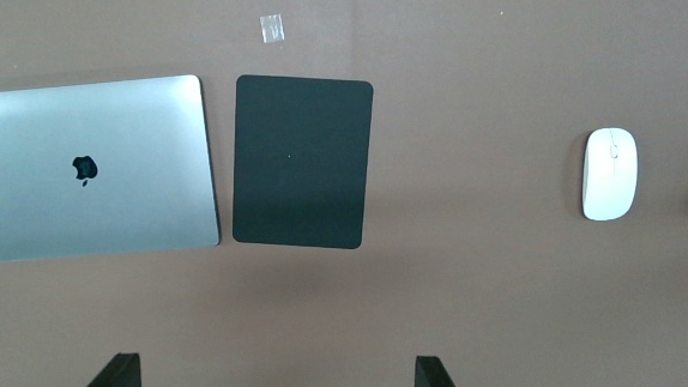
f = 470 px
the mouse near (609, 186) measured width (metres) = 0.062
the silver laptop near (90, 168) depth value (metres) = 0.570
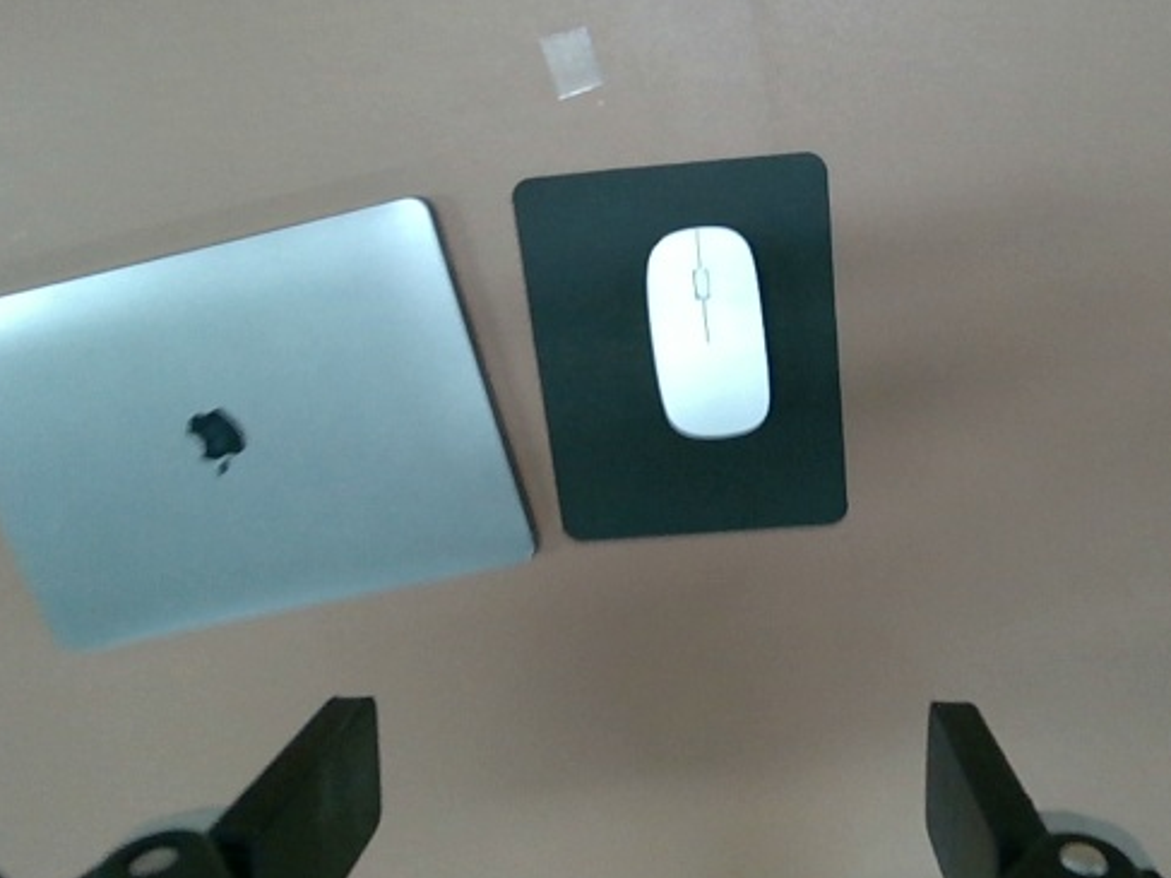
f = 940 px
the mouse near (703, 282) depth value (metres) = 0.476
